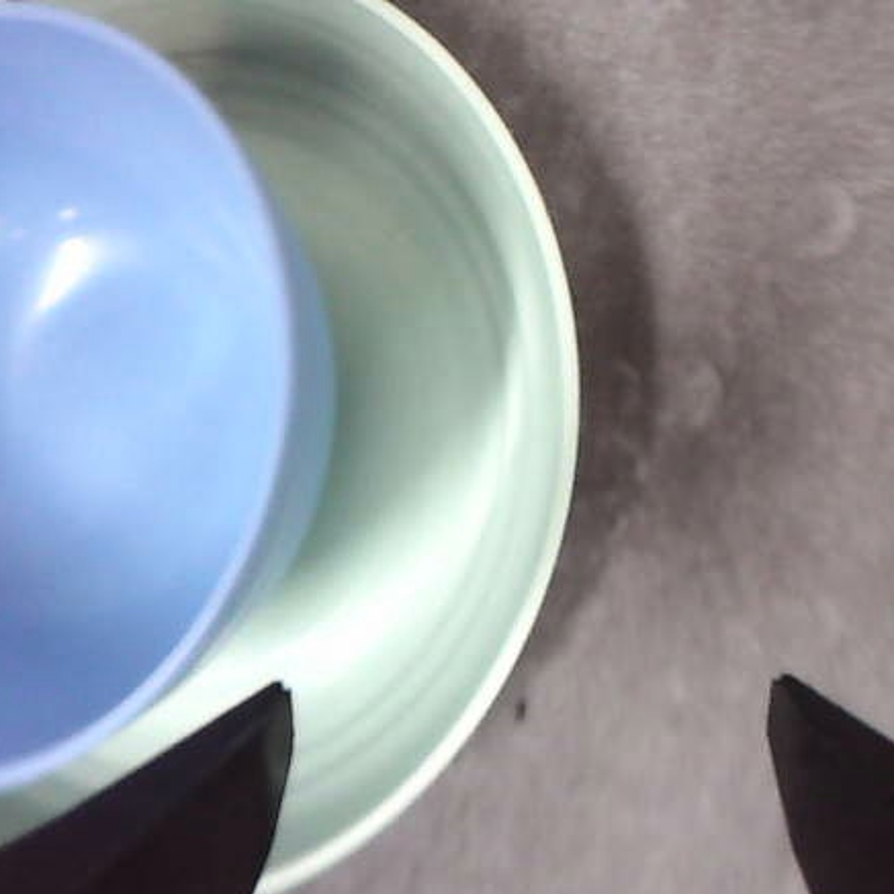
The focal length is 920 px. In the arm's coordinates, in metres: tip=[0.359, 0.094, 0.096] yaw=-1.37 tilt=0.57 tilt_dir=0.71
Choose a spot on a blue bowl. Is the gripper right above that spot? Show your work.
Blue bowl: at (97, 359)
Going straight down, the gripper lands at: (635, 672)
Gap right in the picture ≈ -0.126 m
Gap up in the picture ≈ 0.069 m
Picture right, in the arm's axes = (cos(yaw), sin(yaw)) = (cos(-1.37), sin(-1.37)) = (0.199, -0.980)
Picture up, in the arm's axes = (-sin(yaw), cos(yaw)) = (0.980, 0.199)
Move = gap right × picture right + gap up × picture up = -0.126 × (0.199, -0.980) + 0.069 × (0.980, 0.199) = (0.043, 0.137) m
New position = tip + move = (0.359, 0.094) + (0.043, 0.137) = (0.402, 0.231) m
Length of the move = √(0.043² + 0.137²) = 0.144 m
Lined up (within 0.02 m)? 0.144 ≥ 0.02, so no
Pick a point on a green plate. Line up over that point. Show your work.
Green plate: at (397, 624)
Going straight down, the gripper lands at: (635, 672)
Gap right in the picture ≈ -0.050 m
Gap up in the picture ≈ 0.008 m
Picture right, in the arm's axes = (cos(yaw), sin(yaw)) = (cos(-1.37), sin(-1.37)) = (0.199, -0.980)
Picture up, in the arm's axes = (-sin(yaw), cos(yaw)) = (0.980, 0.199)
Move = gap right × picture right + gap up × picture up = -0.050 × (0.199, -0.980) + 0.008 × (0.980, 0.199) = (-0.002, 0.051) m
New position = tip + move = (0.359, 0.094) + (-0.002, 0.051) = (0.357, 0.145) m
Length of the move = √((-0.002)² + 0.051²) = 0.051 m
Lined up before moving (within 0.02 m)? 0.051 ≥ 0.02, so no
